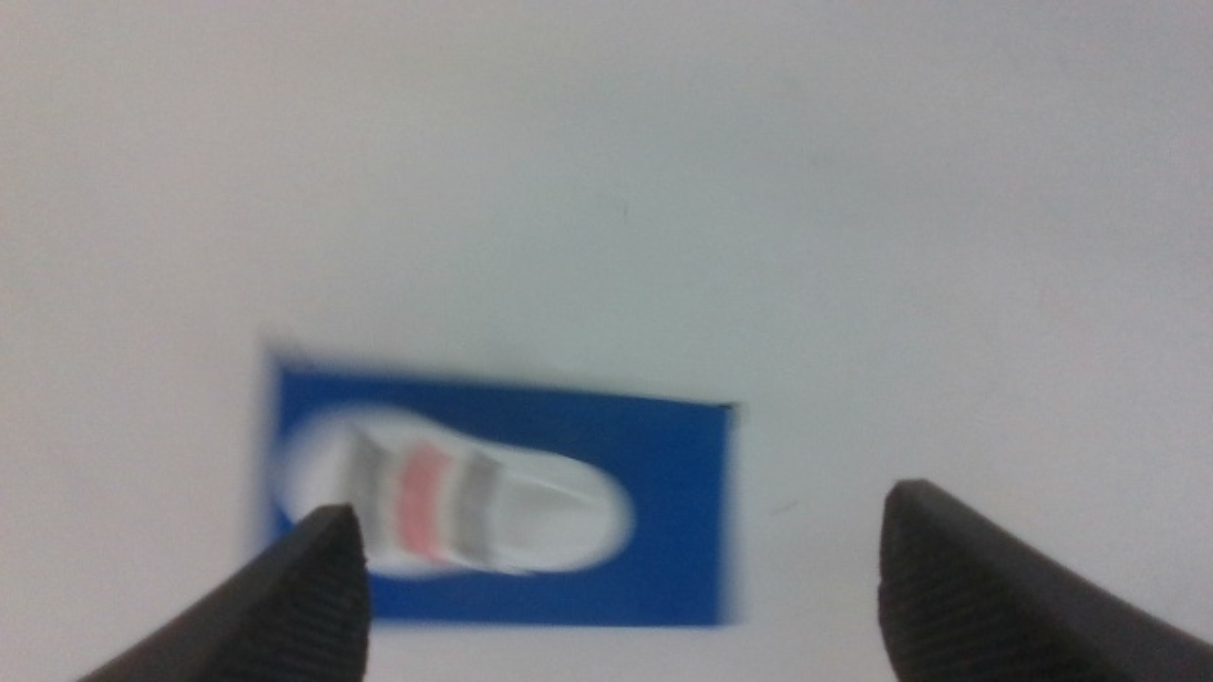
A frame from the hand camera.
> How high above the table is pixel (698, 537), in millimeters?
0 mm
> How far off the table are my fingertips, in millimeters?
259 mm
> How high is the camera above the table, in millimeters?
376 mm
